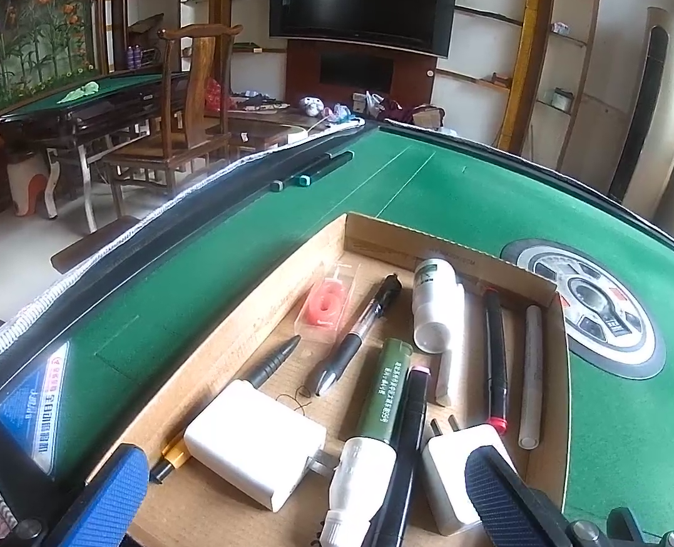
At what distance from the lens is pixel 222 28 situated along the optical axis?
121.1 centimetres

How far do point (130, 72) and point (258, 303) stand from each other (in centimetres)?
325.2

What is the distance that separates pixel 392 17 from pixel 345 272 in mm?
2394

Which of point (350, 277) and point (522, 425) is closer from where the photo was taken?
point (522, 425)

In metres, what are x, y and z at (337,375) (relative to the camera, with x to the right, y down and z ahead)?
(0.001, 0.061, 0.226)

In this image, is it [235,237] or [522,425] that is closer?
[522,425]

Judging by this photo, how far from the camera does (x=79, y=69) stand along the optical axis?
7.639 feet

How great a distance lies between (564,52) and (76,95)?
2.620 meters

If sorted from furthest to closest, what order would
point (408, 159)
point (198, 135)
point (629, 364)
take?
point (198, 135), point (408, 159), point (629, 364)

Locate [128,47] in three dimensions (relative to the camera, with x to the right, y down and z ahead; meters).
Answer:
(-1.740, -2.104, 2.612)

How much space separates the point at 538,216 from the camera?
0.520 meters

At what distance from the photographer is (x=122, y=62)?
2.676 m

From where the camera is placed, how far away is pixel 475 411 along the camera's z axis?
22.1 cm

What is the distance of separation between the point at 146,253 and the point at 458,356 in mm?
279

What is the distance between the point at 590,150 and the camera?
1909 mm

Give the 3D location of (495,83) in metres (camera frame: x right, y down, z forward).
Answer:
(1.009, -1.241, 2.094)

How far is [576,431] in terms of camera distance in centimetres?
22.0

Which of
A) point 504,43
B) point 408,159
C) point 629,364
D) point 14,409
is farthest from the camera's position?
point 504,43

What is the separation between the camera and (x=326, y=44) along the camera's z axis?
2371mm

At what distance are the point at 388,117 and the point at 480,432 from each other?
247.1 centimetres

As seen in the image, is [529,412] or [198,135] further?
[198,135]

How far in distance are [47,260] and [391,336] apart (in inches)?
76.56

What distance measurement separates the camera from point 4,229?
5.808ft
